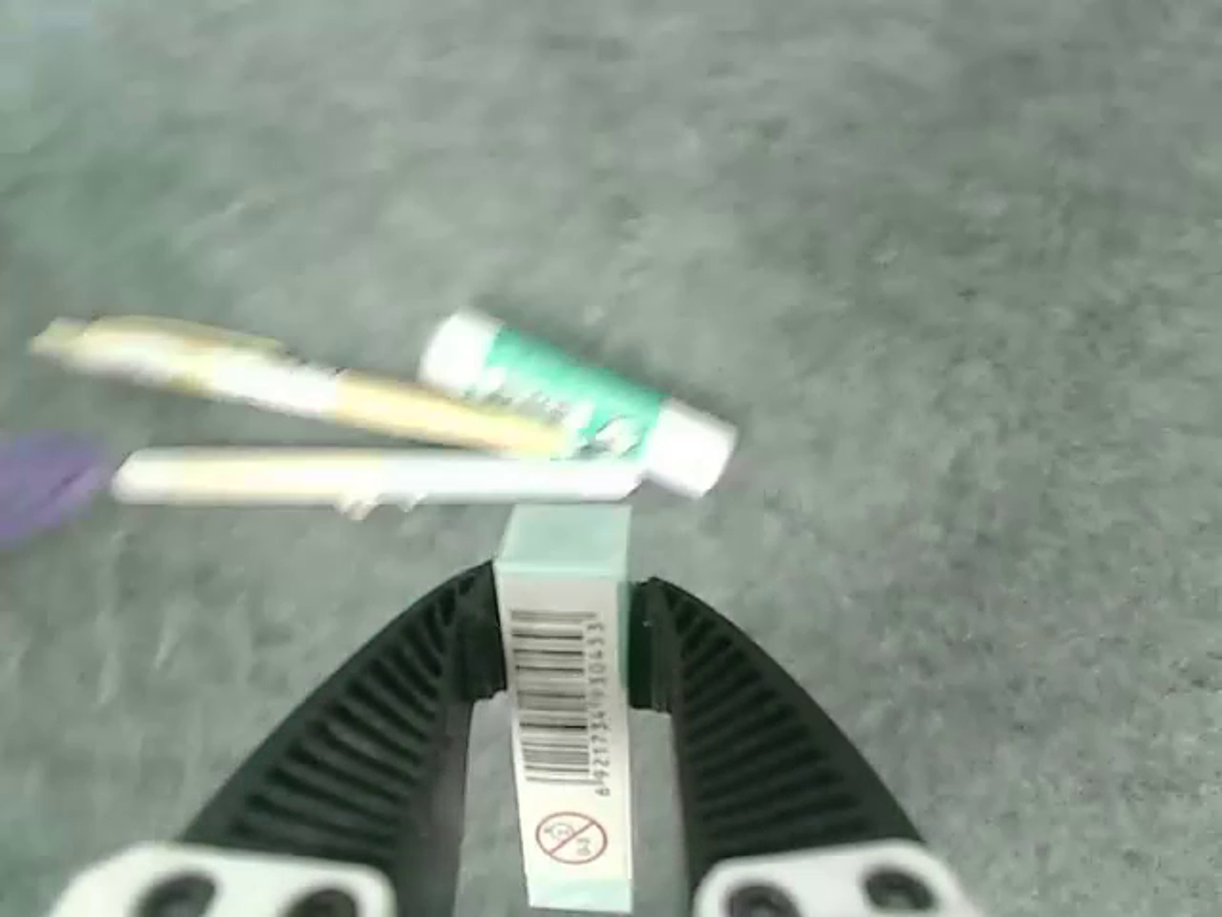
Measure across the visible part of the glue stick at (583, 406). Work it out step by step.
True span ~ 8.8 cm
Edge pixels: (430, 338), (723, 468)
Span in pixels = sqrt((723 - 430)**2 + (468 - 338)**2) = 321 px
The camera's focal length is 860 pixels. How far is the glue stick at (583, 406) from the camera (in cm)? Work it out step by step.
Depth = focal length * true span / span in pixels = 860 * 8.8 / 321 = 23.6 cm
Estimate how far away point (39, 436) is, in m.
0.241
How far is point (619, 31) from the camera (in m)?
0.222
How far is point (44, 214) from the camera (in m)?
0.230
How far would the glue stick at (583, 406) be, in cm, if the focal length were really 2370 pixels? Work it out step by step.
Depth = focal length * true span / span in pixels = 2370 * 8.8 / 321 = 65.0 cm
